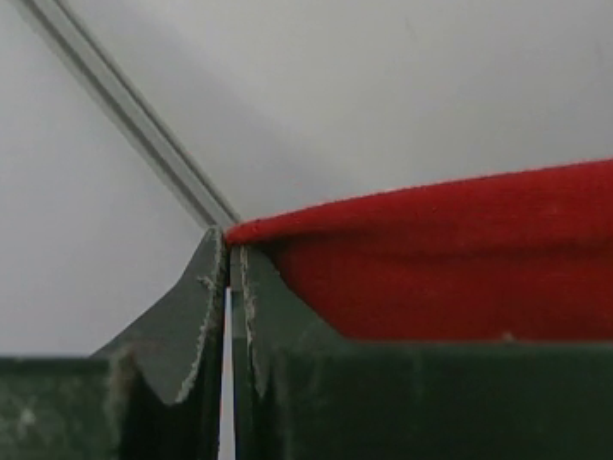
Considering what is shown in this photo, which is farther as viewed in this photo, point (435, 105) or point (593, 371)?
point (435, 105)

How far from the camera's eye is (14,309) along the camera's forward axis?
0.545m

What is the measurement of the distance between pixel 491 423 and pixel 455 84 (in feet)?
1.905

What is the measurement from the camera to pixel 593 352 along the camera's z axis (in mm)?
38

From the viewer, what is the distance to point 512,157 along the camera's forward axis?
0.629 m

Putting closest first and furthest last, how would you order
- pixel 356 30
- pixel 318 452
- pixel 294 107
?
1. pixel 318 452
2. pixel 356 30
3. pixel 294 107

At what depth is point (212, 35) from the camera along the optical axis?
57.5cm

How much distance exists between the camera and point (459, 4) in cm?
54.0

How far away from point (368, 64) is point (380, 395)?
1.869 ft

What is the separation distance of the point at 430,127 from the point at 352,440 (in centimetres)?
60.1

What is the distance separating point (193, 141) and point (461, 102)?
0.252 metres

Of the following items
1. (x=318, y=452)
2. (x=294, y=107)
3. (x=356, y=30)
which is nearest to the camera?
(x=318, y=452)

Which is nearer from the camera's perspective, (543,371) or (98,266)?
(543,371)

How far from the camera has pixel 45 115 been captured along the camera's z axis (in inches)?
21.40

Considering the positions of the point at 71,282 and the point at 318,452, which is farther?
the point at 71,282

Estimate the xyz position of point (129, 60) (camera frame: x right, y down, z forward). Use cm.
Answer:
(-16.2, -15.5, 59.7)

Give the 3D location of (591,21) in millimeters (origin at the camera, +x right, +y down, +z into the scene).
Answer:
(226, -166, 540)

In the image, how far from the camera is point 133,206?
0.603 meters

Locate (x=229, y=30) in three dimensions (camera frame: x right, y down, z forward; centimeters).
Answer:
(-6.7, -17.4, 57.0)

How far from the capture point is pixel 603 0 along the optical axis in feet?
1.736

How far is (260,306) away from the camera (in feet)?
0.330

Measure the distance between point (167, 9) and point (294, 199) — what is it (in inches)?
8.99
